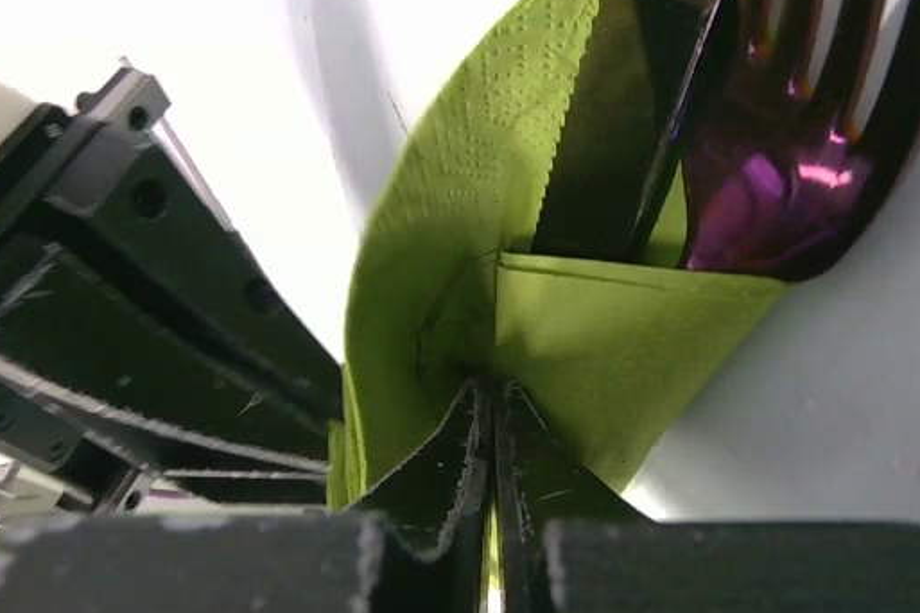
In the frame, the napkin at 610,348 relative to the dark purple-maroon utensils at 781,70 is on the left.
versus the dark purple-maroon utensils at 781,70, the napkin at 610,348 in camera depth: farther
